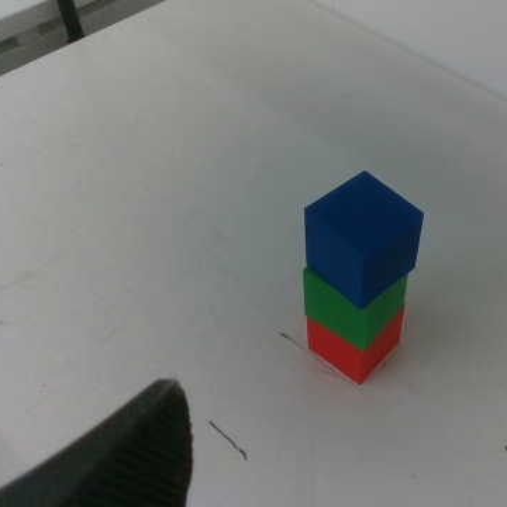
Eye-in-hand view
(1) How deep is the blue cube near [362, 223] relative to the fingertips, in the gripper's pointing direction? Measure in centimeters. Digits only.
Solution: 23.1
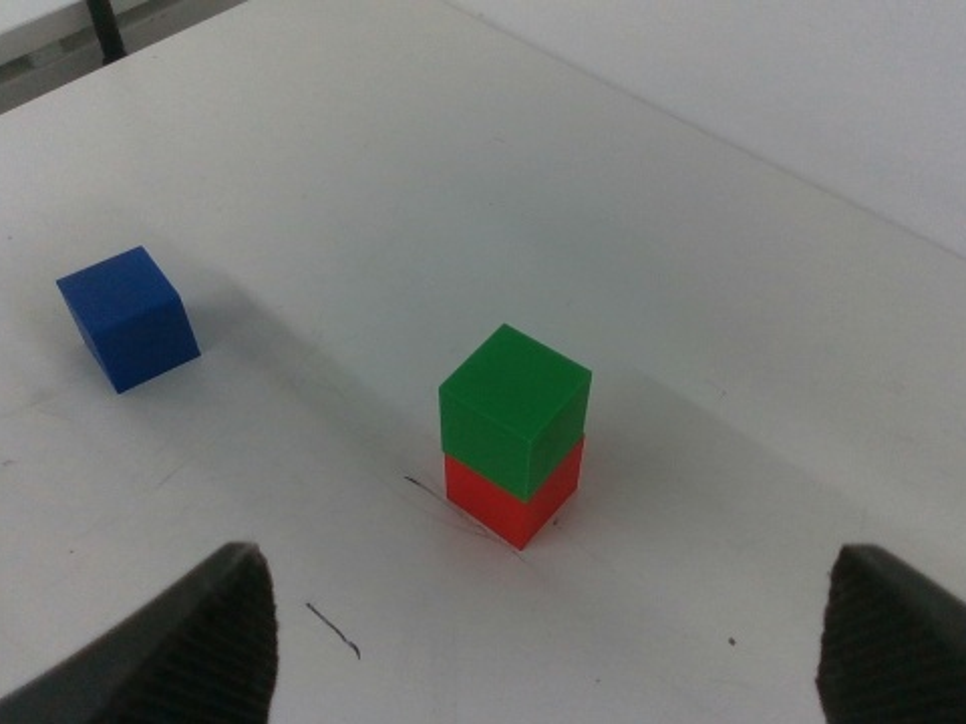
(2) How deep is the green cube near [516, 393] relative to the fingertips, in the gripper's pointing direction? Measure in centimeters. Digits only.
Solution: 26.0
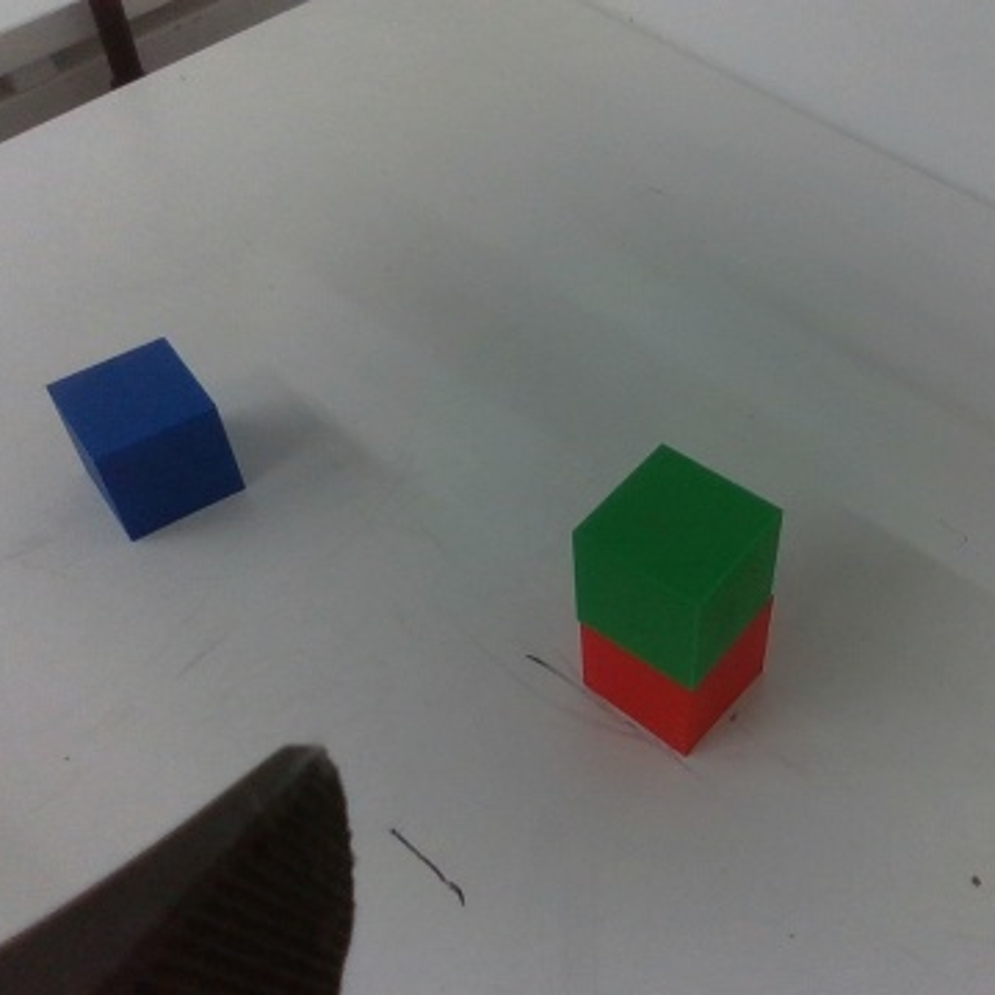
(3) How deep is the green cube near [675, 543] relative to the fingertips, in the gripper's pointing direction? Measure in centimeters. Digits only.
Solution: 25.9
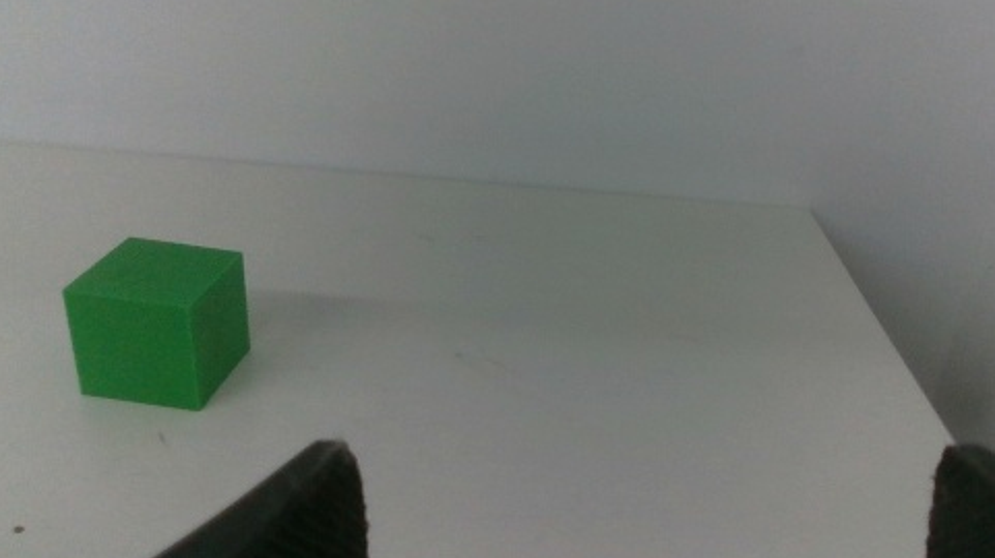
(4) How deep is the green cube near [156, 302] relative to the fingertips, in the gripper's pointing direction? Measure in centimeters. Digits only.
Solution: 23.8
